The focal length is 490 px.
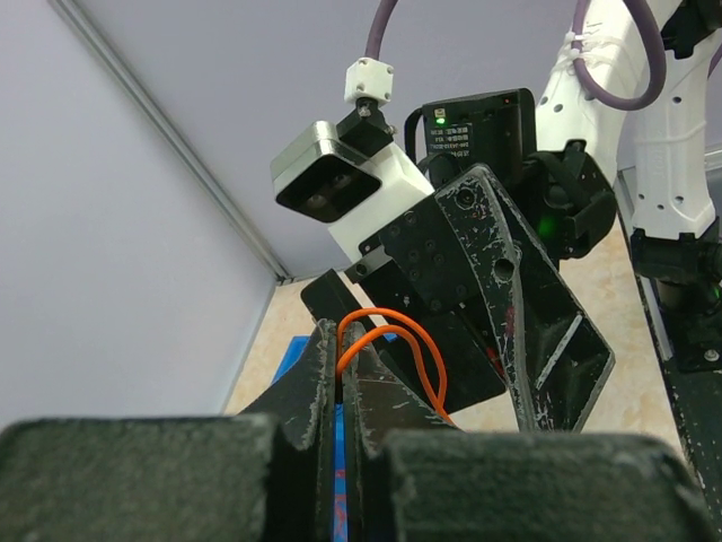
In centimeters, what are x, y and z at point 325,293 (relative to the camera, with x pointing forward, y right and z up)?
(24.3, -1.8, -1.1)

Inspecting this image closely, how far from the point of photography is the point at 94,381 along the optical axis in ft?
2.40

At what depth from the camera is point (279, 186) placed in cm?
22.8

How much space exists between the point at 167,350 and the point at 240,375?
0.16 m

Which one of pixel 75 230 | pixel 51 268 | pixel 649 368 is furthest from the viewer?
pixel 75 230

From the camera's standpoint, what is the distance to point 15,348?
2.109 feet

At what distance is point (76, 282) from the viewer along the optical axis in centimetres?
73.8

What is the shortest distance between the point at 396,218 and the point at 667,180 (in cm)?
39.9

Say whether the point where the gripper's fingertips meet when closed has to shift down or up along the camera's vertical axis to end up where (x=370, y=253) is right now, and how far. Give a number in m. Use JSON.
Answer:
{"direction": "up", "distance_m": 0.028}

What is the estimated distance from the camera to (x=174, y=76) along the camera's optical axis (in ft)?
2.88

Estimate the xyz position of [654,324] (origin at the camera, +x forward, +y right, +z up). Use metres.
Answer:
(0.634, 0.375, -0.068)

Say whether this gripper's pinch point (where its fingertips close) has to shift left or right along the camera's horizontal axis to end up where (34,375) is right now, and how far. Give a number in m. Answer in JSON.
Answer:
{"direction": "left", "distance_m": 0.450}

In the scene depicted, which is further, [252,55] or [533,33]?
[252,55]

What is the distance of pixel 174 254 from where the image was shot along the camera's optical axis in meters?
0.92

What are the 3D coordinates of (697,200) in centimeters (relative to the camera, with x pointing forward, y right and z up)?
(50.0, 33.8, 7.1)

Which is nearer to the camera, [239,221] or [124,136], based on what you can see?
[124,136]

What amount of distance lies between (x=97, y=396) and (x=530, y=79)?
833 mm

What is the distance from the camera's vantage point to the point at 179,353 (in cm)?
88.6

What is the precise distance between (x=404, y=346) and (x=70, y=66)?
0.85 m

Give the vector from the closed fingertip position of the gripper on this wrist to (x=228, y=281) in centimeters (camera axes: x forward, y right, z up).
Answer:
(88.7, -27.9, -0.4)

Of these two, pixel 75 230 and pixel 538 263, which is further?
pixel 75 230

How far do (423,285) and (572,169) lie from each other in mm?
160

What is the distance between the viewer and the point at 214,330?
97.4 cm

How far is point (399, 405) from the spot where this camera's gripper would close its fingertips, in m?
0.06

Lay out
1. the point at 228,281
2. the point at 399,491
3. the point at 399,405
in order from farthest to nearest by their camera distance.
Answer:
the point at 228,281 → the point at 399,405 → the point at 399,491

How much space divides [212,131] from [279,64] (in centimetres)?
20.9

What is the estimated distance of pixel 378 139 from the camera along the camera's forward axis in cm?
22.5
